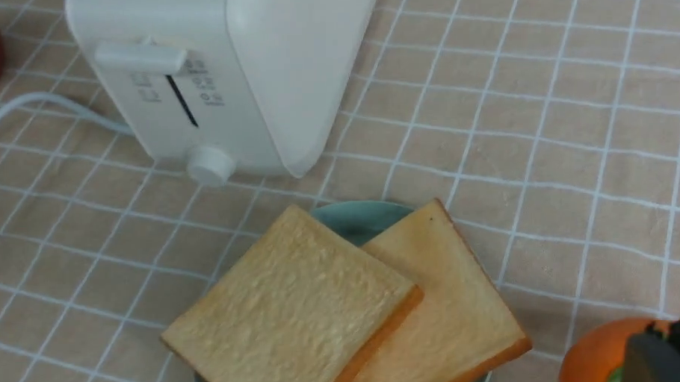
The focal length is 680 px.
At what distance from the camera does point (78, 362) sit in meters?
0.47

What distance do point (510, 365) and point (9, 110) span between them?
1.604 feet

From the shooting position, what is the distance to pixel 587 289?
407mm

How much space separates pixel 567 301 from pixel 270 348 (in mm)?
182

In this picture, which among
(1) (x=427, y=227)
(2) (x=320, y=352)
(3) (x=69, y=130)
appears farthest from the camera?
(3) (x=69, y=130)

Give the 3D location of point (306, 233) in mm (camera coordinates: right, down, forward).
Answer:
(-21, 27, 432)

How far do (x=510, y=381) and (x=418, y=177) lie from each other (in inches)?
6.59

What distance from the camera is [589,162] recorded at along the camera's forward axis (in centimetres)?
46.4

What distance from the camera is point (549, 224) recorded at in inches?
17.38

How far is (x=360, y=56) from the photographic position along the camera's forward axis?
586mm

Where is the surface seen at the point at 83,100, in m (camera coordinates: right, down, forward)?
(-0.230, -0.081, 0.642)

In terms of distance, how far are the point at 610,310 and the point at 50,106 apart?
1.694 ft

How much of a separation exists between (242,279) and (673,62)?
13.97 inches

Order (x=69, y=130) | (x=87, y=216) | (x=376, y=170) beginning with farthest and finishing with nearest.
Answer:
1. (x=69, y=130)
2. (x=87, y=216)
3. (x=376, y=170)

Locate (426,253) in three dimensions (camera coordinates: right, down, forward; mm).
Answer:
(53, 38, 410)

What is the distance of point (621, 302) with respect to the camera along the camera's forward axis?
1.301 feet

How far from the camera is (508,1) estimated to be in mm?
582

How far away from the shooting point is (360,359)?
0.37 m

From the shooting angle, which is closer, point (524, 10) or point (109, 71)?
point (109, 71)

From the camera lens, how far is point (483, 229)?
45.3 centimetres

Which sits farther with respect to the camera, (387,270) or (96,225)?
(96,225)

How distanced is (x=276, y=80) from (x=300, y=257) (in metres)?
0.11

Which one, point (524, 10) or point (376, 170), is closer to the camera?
point (376, 170)
